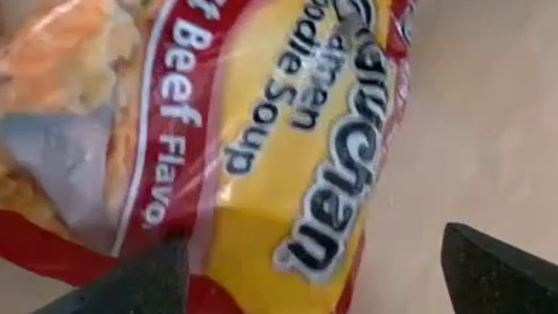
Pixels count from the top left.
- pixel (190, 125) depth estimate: 11.0 cm.
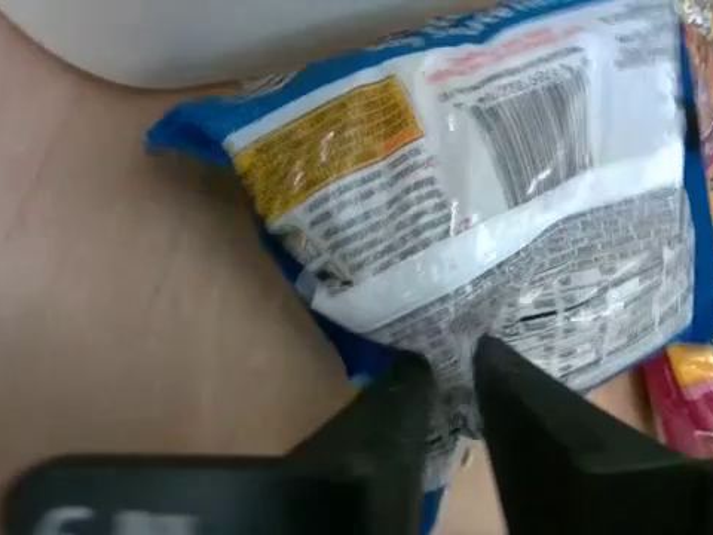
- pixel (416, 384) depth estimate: 8.0 cm.
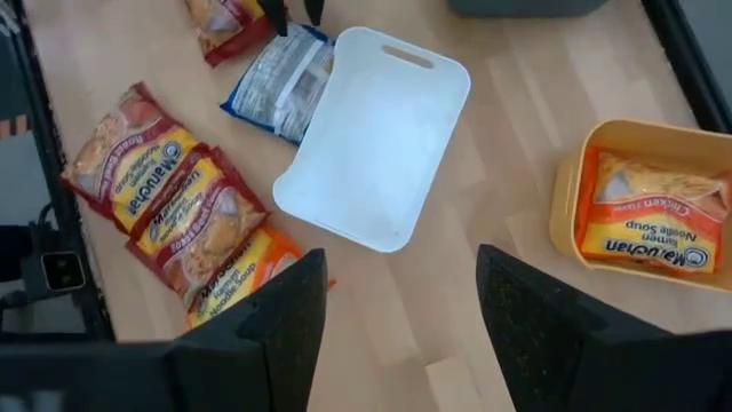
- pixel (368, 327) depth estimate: 41.7 cm.
